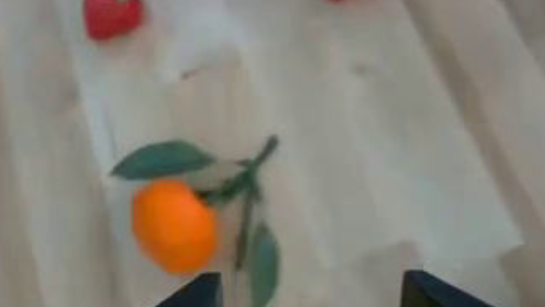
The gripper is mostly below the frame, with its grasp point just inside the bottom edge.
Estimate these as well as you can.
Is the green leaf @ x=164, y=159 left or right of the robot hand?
Hmm, left.
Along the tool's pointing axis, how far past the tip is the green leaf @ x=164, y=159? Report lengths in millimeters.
150 millimeters in the pointing direction.
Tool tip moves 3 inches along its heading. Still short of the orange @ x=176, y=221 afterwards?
Yes.
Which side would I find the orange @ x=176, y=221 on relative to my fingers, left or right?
The answer is left.
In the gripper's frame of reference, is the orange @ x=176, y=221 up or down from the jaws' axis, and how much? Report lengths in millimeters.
You'd move 30 millimeters down.
